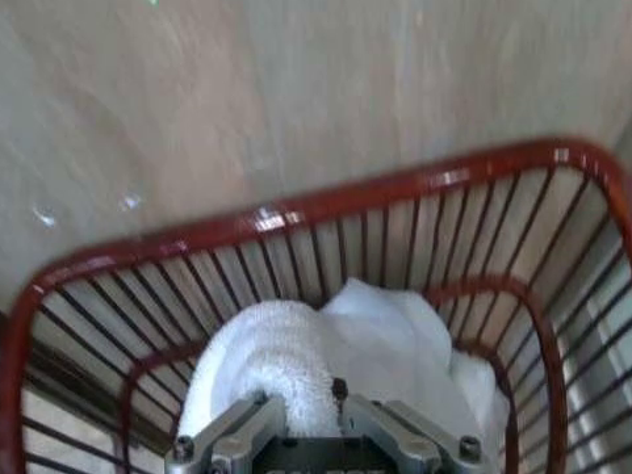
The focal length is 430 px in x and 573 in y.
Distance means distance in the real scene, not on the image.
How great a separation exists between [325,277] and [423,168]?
0.356ft

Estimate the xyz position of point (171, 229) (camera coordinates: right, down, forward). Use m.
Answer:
(-0.096, -0.004, 0.277)

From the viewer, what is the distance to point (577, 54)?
0.232 meters

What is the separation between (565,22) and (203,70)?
0.581 feet

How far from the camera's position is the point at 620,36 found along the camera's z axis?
0.751 feet

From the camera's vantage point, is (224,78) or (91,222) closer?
(224,78)

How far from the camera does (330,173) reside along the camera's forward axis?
26.6 cm

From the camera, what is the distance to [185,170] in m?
0.243

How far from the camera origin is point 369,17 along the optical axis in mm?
195

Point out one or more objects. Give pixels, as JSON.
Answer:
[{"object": "white towel", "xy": [318, 348]}]

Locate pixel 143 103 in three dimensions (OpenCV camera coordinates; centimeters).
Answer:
(-8.5, -5.0, 20.6)

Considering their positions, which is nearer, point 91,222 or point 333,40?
point 333,40

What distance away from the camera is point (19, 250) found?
0.268 metres

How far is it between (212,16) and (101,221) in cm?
13.7

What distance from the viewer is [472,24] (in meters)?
0.208

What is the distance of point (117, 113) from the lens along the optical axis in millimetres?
207

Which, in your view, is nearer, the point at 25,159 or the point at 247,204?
the point at 25,159

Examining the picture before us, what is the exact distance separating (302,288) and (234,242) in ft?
0.278
